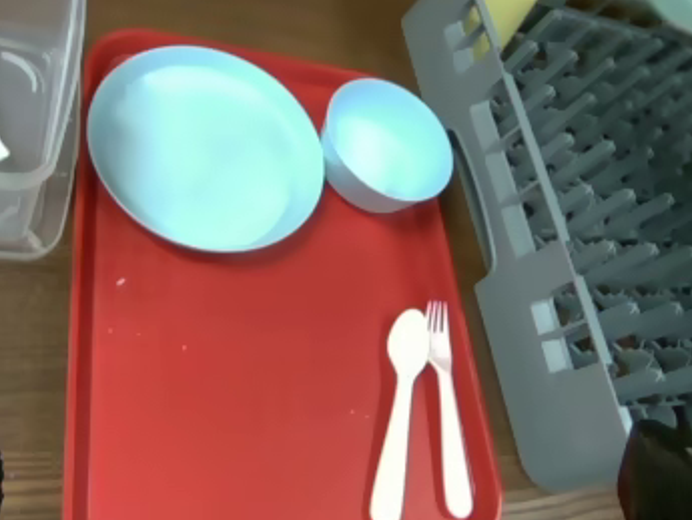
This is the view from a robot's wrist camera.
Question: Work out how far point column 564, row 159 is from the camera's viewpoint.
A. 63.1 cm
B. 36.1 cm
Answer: A

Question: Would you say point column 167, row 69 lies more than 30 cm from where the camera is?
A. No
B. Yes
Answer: B

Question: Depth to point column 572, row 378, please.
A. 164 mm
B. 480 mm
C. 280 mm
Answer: B

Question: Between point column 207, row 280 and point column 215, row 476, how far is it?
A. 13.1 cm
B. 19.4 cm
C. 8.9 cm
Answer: A

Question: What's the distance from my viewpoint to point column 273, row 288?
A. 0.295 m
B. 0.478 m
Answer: B

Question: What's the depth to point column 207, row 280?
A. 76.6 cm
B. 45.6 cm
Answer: B

